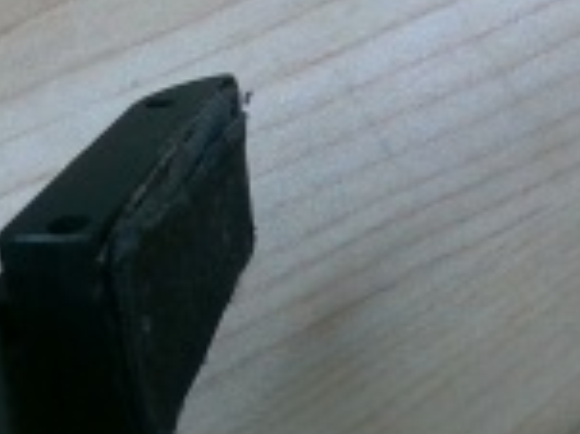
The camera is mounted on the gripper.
Tell me: the point at column 501, row 289 or the point at column 28, row 366, which is nearer the camera?
A. the point at column 501, row 289 B. the point at column 28, row 366
B.
At what distance from the camera does the point at column 551, row 186 appear?
A. 22 cm B. 12 cm C. 6 cm
B.
How far away does the point at column 51, row 21 sit from the point where this was shot?
A. 25 cm B. 15 cm
B.
